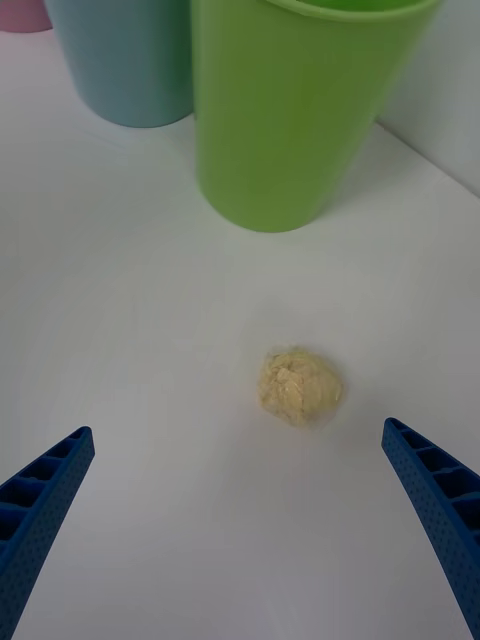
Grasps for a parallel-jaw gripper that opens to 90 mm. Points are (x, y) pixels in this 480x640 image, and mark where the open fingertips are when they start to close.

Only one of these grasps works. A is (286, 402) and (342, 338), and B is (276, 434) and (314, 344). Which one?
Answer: B

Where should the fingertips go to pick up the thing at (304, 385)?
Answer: [[270, 347], [320, 431]]

